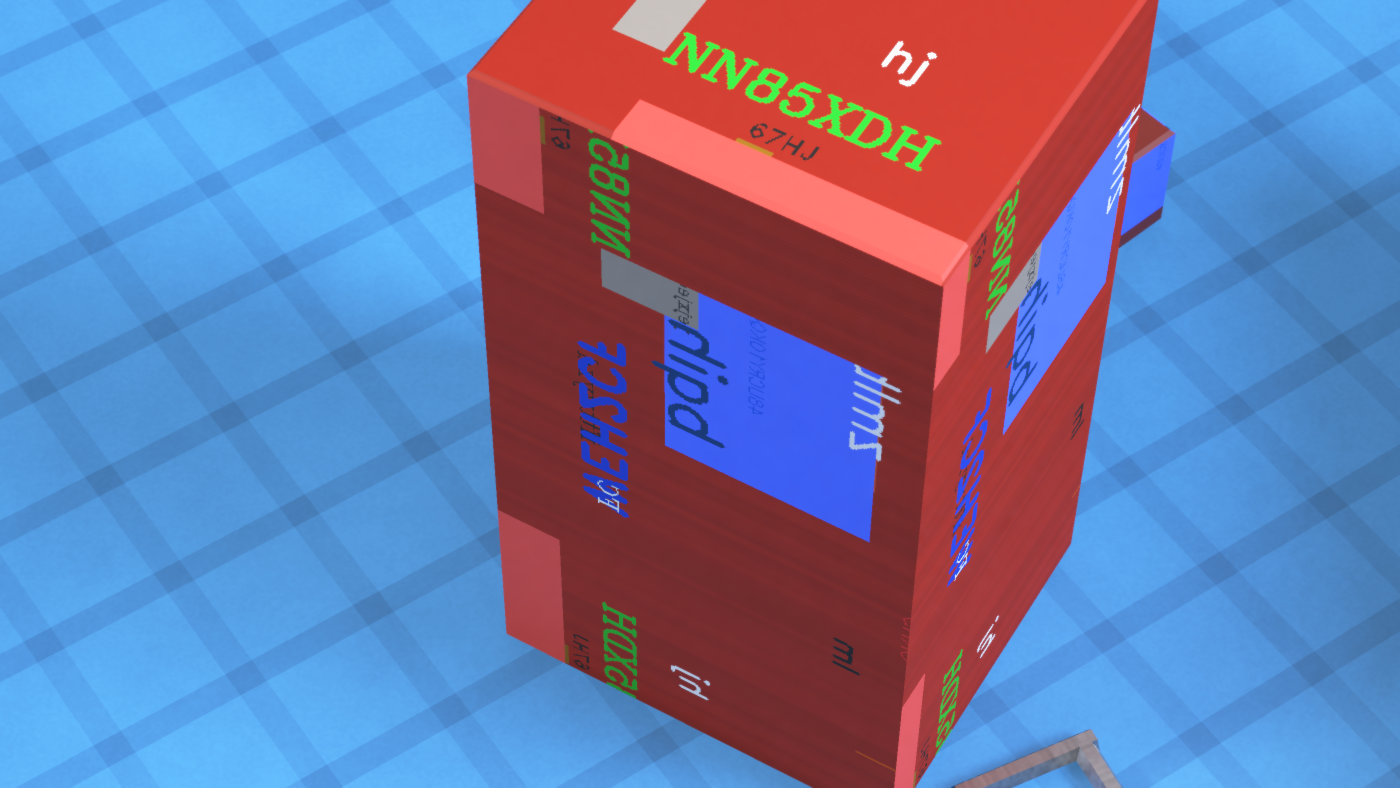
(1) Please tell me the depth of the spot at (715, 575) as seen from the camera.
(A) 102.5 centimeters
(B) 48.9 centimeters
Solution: (B)
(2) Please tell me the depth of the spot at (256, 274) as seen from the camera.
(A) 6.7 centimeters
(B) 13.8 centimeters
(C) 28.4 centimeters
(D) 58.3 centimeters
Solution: (D)
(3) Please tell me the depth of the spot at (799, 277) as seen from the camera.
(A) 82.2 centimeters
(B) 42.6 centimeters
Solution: (B)
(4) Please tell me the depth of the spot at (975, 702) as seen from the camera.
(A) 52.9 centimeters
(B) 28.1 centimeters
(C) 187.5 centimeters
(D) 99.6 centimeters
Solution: (A)
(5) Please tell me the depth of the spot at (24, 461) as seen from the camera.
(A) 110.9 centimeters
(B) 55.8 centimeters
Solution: (B)
